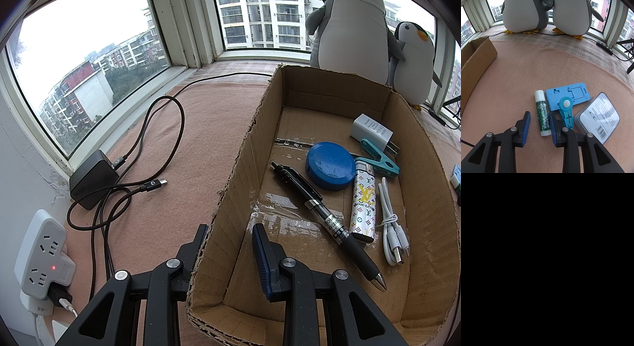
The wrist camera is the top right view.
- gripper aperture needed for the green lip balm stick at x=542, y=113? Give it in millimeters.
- 15 millimeters
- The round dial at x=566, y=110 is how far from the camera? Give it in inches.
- 4.1 inches
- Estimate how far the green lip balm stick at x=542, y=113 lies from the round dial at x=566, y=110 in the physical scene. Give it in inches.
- 1.3 inches
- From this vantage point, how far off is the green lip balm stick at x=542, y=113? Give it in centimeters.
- 11.5 centimeters
